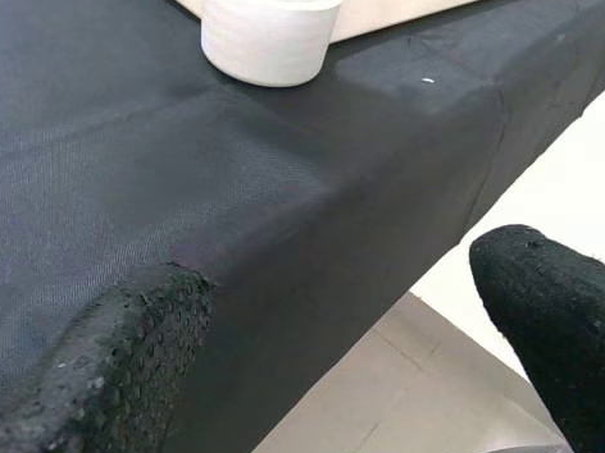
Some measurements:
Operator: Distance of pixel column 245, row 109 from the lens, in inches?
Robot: 8.3 in.
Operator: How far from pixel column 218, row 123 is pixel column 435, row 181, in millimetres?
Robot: 119 mm.
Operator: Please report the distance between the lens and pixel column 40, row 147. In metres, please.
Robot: 0.176 m.
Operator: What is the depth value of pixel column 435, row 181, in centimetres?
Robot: 26.3 cm.
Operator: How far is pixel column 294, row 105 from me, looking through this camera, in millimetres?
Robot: 219 mm.
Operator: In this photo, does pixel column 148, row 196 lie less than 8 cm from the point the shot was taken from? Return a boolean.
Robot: False
